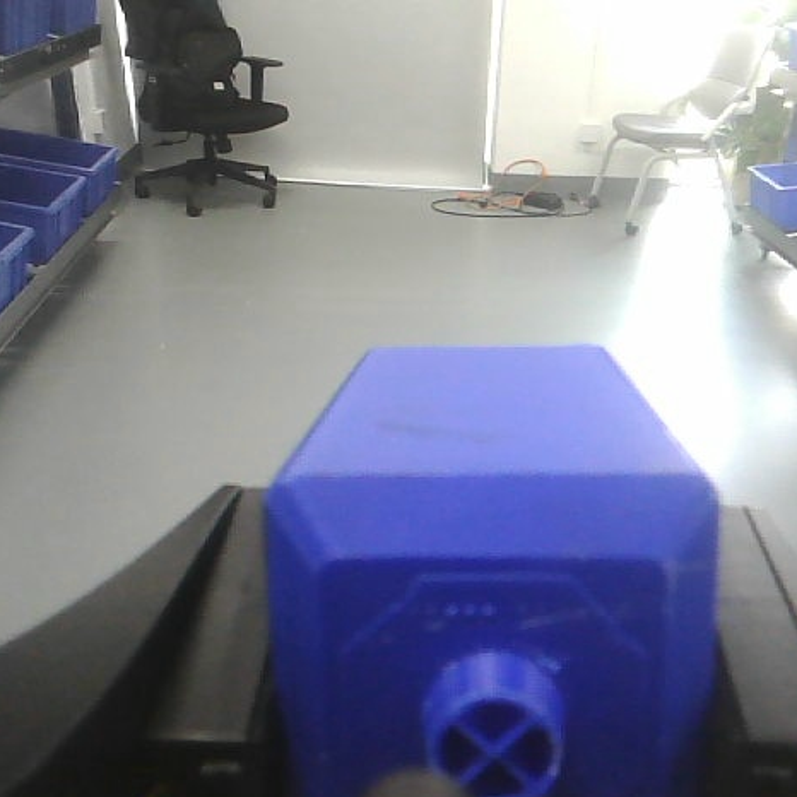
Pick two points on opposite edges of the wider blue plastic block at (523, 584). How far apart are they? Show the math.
True size ≈ 4.1 cm
Edge pixels: (271, 584), (714, 584)
Size in the image = 714 - 271 = 443 px
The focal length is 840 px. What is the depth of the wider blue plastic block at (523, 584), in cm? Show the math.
Distance = focal length × true size / size in the image = 840 × 4.1 / 443 = 7.8 cm
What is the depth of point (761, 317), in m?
2.750
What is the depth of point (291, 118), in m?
3.750
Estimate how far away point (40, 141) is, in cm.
269.9
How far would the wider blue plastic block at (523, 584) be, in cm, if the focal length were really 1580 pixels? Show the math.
Distance = focal length × true size / size in the image = 1580 × 4.1 / 443 = 14.6 cm
